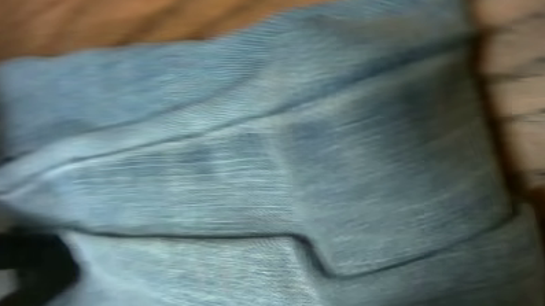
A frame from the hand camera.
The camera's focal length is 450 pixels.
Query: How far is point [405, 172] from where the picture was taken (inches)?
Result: The camera is 3.2 inches from point [405, 172].
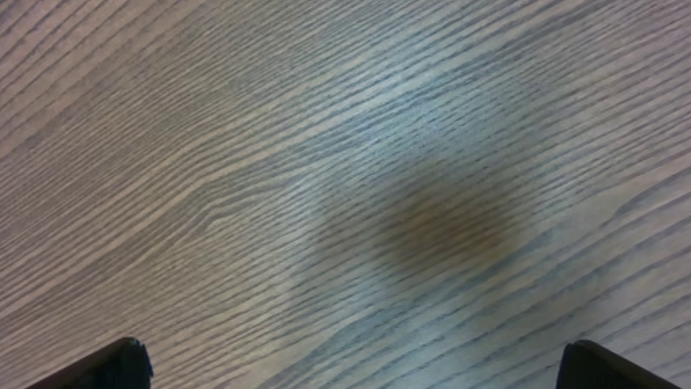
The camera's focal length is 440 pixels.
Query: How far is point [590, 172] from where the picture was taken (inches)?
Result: The camera is 8.0 inches from point [590, 172].
